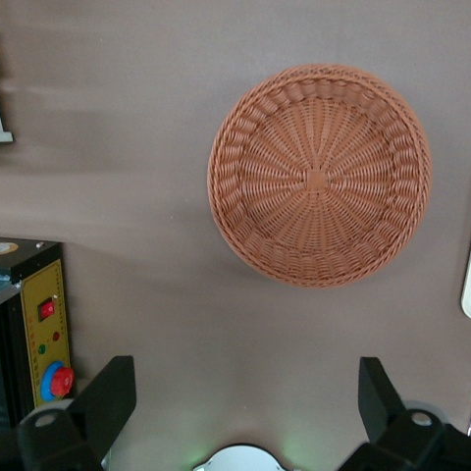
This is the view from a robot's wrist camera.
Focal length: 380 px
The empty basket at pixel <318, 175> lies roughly 16.1 in from the fingertips.
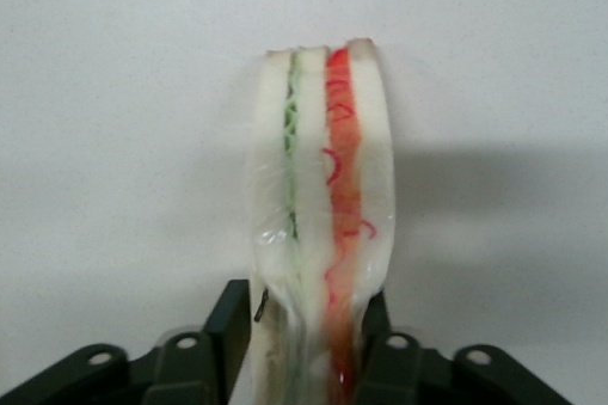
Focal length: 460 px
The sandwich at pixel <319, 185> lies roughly 1.8 in from the fingertips.
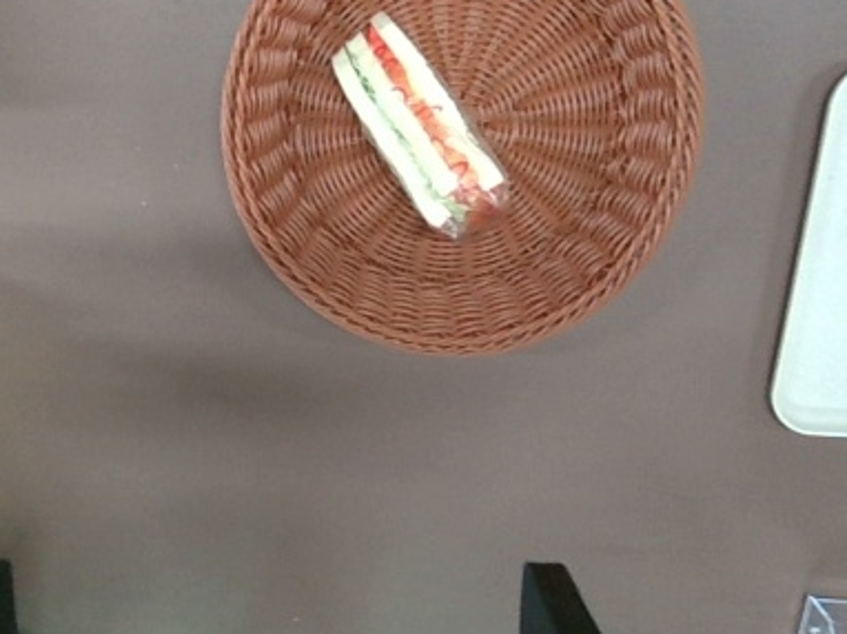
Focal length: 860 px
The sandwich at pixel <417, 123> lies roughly 14.3 in from the fingertips.
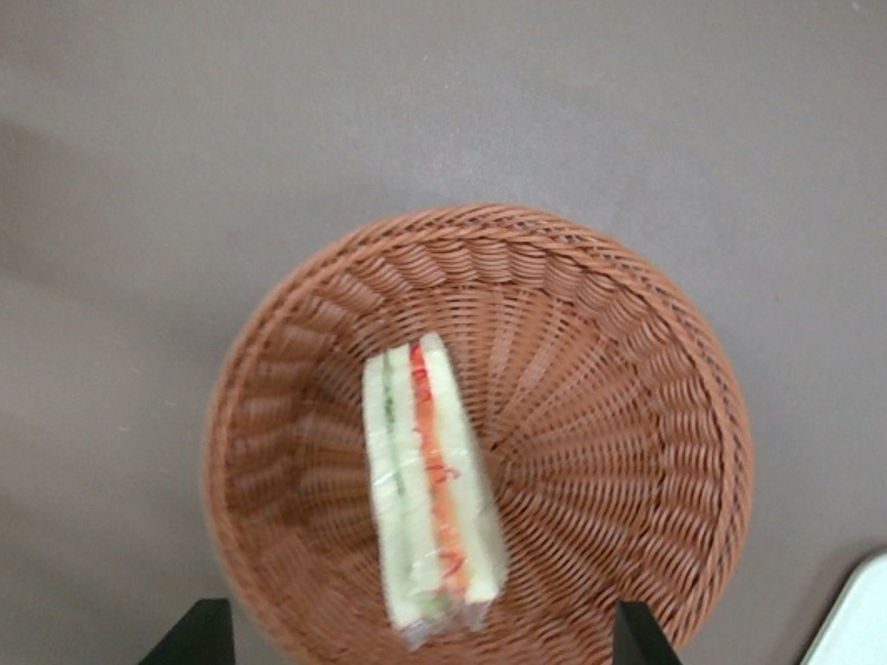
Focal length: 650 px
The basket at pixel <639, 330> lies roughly 9.0 in from the fingertips.
